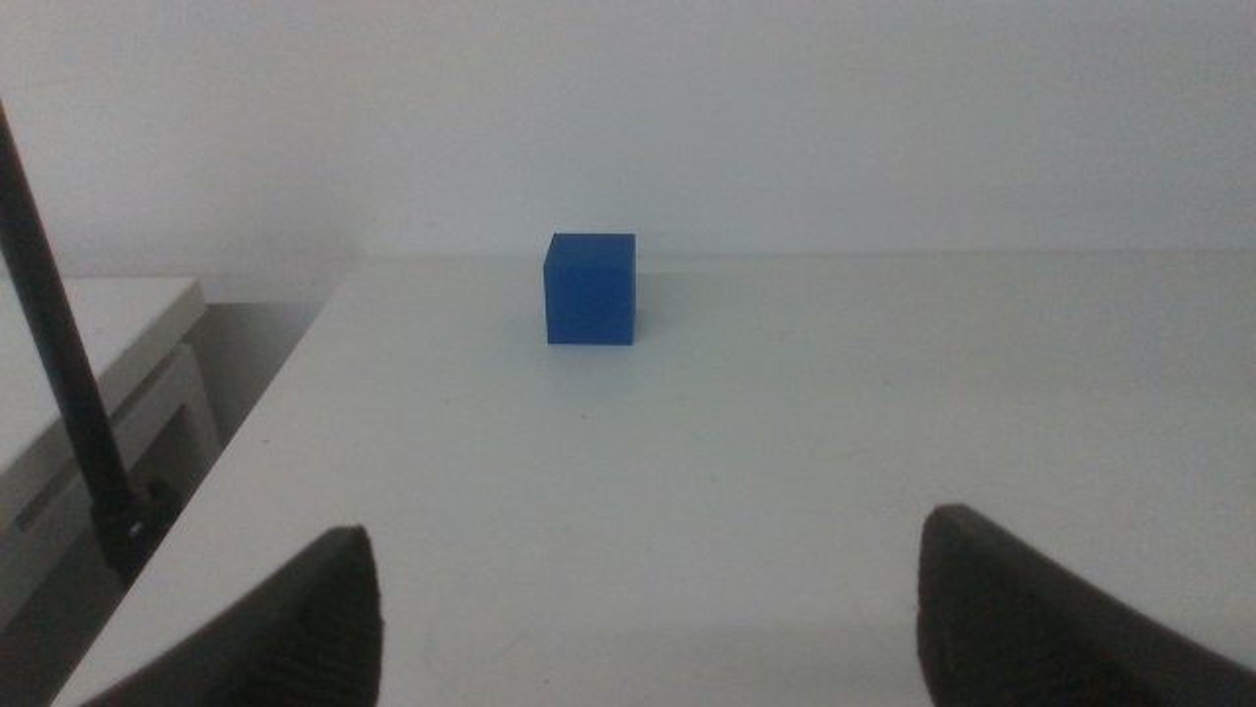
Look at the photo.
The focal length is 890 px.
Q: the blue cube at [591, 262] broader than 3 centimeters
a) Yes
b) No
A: a) Yes
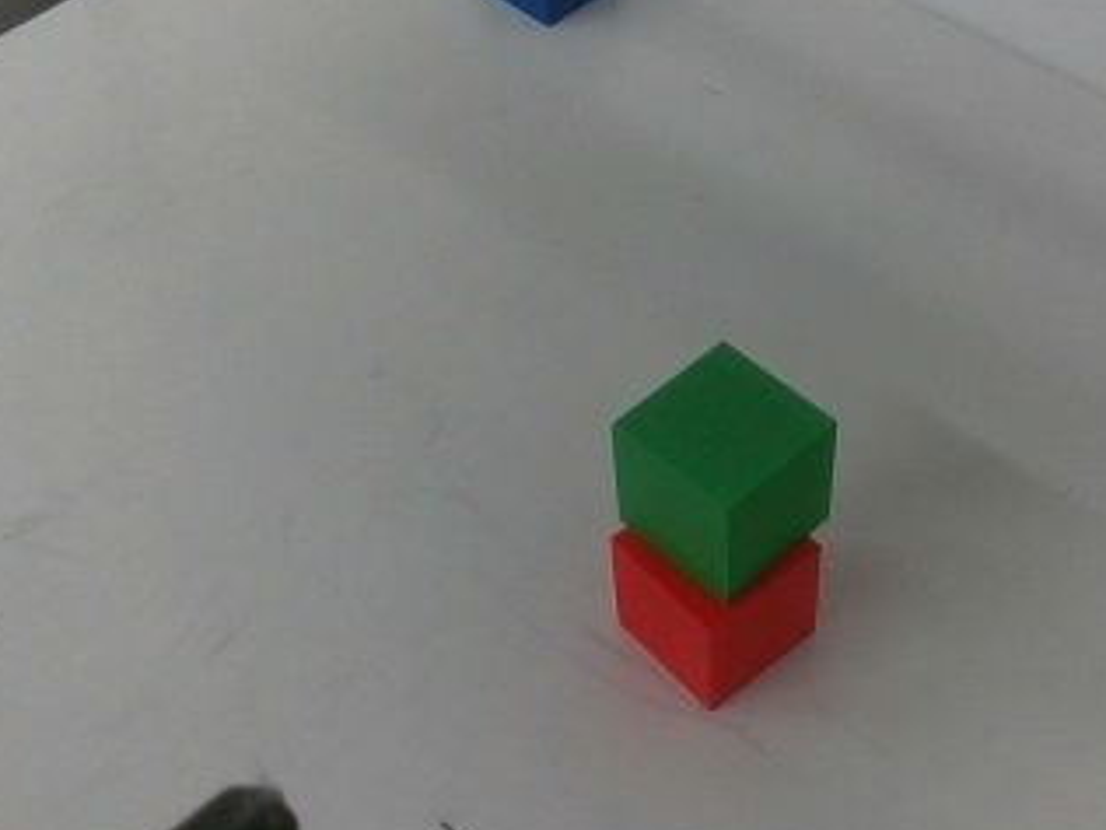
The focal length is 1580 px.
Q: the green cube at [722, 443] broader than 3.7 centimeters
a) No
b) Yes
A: b) Yes
